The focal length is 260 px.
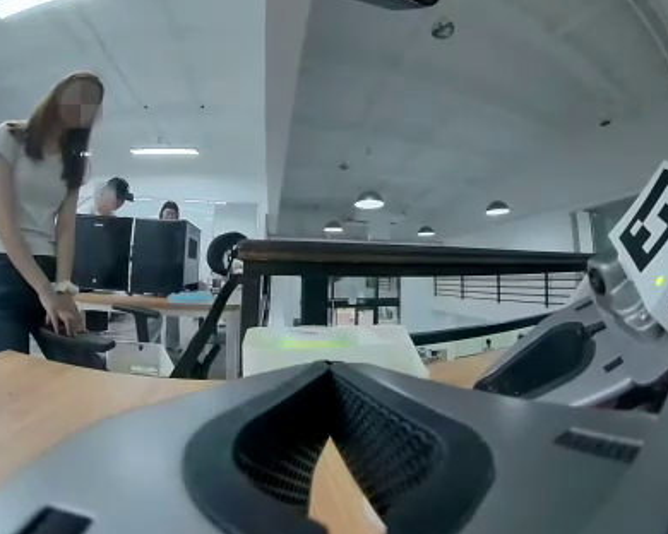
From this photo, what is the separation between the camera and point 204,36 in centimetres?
193.0

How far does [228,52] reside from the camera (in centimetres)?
220.1

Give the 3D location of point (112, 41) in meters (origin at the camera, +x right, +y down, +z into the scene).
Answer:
(-2.460, -2.435, 1.647)

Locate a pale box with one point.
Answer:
[333, 351]

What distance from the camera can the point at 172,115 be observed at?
10.486ft

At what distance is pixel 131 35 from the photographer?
1.651m

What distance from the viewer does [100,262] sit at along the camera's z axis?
1.285m

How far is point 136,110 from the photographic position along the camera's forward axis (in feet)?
9.555

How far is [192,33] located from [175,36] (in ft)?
0.689

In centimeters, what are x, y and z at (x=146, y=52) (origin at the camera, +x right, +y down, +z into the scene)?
(-215.1, -241.9, 194.2)

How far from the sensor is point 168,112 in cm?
309.7

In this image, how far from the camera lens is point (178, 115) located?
3221 millimetres
